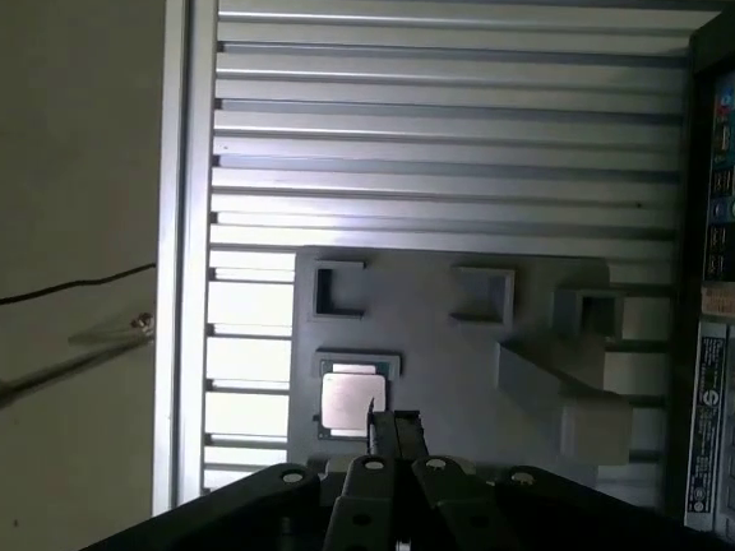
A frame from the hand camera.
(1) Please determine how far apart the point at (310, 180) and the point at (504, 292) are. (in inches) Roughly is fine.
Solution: 6
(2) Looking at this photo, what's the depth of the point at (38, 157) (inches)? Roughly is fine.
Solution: 46
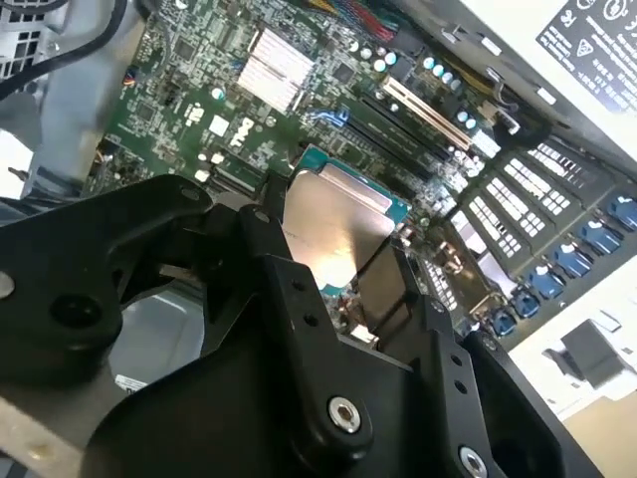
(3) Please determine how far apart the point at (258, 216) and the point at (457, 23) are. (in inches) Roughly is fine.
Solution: 6
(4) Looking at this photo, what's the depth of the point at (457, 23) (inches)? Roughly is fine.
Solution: 7
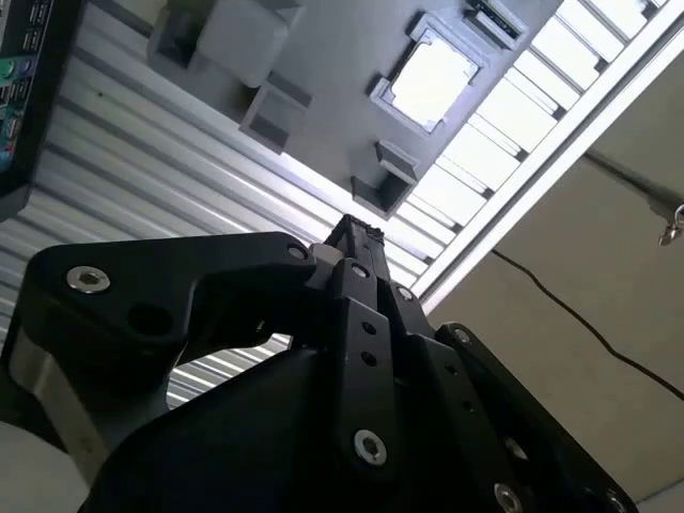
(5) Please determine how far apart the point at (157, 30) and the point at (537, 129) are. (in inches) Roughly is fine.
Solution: 11
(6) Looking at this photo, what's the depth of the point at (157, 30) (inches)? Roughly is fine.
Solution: 10
